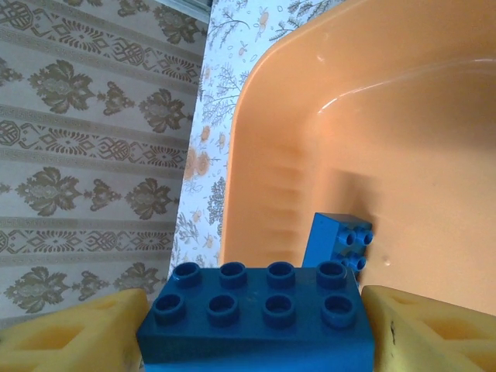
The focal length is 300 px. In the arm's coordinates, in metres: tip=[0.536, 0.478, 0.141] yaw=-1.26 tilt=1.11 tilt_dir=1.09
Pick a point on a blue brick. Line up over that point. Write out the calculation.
Blue brick: at (252, 310)
Going straight down, the gripper lands at: (254, 301)
Gap right in the image ≈ 0.007 m
Gap up in the image ≈ -0.001 m
Image right, in the arm's axes = (cos(yaw), sin(yaw)) = (cos(-1.26), sin(-1.26)) = (0.306, -0.952)
Image up, in the arm's axes = (-sin(yaw), cos(yaw)) = (0.952, 0.306)
Move = gap right × image right + gap up × image up = 0.007 × (0.306, -0.952) + (-0.001) × (0.952, 0.306) = (0.001, -0.007) m
Target = tip + move = (0.536, 0.478) + (0.001, -0.007) = (0.537, 0.471) m
Length of the move = √(0.001² + (-0.007)²) = 0.007 m
Lined up already (within 0.02 m)? 0.007 < 0.02, so yes
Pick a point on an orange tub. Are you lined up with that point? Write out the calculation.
Orange tub: at (403, 139)
Going straight down, the gripper lands at: (254, 301)
Gap right in the image ≈ 0.001 m
Gap up in the image ≈ 0.078 m
Image right, in the arm's axes = (cos(yaw), sin(yaw)) = (cos(-1.26), sin(-1.26)) = (0.306, -0.952)
Image up, in the arm's axes = (-sin(yaw), cos(yaw)) = (0.952, 0.306)
Move = gap right × image right + gap up × image up = 0.001 × (0.306, -0.952) + 0.078 × (0.952, 0.306) = (0.075, 0.023) m
Target = tip + move = (0.536, 0.478) + (0.075, 0.023) = (0.611, 0.501) m
Length of the move = √(0.075² + 0.023²) = 0.078 m
Lined up (within 0.02 m)? 0.078 ≥ 0.02, so no
